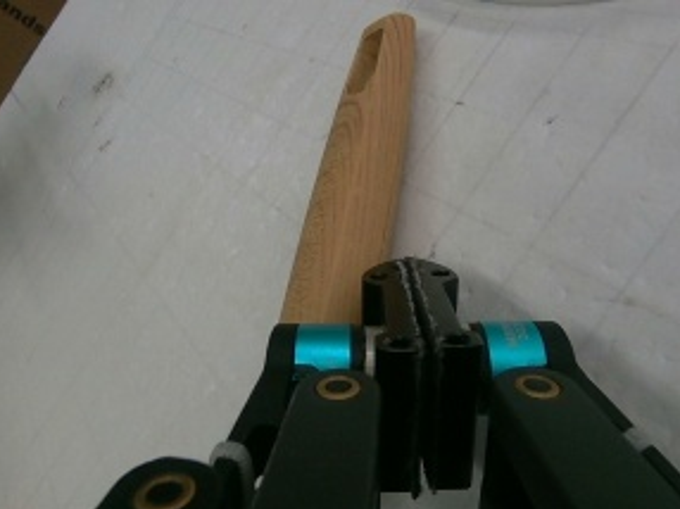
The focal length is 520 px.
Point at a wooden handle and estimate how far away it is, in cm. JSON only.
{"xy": [353, 200], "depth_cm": 10.6}
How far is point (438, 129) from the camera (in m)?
0.127
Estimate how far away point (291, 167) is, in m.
0.156
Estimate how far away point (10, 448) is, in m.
0.196
